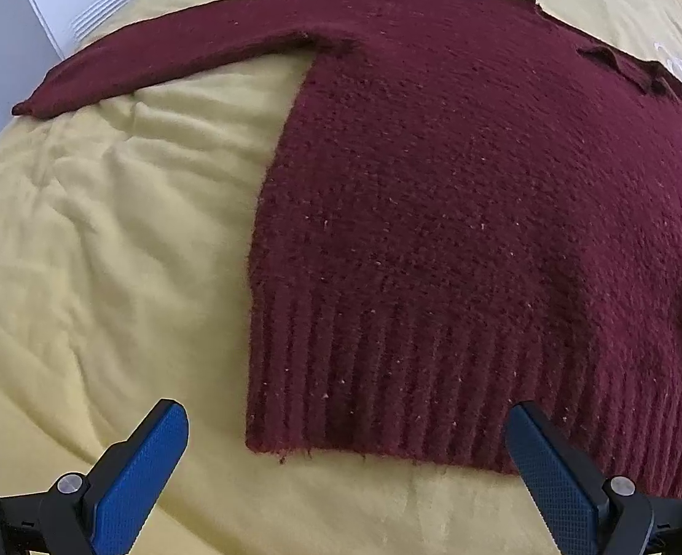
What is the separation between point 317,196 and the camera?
7.60 inches

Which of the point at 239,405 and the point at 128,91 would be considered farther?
the point at 128,91

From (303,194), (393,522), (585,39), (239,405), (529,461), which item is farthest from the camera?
(585,39)

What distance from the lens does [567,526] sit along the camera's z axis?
58mm

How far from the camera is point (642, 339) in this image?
0.15 meters

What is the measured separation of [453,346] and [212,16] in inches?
14.72

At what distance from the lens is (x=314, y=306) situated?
17.4cm

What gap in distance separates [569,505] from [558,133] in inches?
8.96

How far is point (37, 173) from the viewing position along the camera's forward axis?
0.24 metres

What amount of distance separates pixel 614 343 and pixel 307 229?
0.557ft

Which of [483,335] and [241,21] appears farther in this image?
[241,21]

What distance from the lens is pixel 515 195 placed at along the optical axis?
0.19 m

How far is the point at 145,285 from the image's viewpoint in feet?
0.63

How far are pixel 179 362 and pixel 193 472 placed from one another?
0.06m

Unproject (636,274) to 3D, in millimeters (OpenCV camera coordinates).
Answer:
(170, -3, 169)

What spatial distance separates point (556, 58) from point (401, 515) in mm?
347

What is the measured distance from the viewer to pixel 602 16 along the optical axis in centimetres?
32.3

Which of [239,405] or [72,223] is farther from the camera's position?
[72,223]

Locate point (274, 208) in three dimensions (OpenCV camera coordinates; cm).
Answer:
(-3.4, -3.6, 19.1)

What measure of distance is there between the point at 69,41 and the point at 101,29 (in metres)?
0.08

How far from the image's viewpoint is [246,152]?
0.22 metres

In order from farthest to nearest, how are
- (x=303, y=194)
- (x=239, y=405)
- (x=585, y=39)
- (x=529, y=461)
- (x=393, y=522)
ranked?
(x=585, y=39) > (x=303, y=194) > (x=239, y=405) > (x=393, y=522) > (x=529, y=461)

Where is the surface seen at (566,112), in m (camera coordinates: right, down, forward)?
(0.159, -0.119, 0.216)
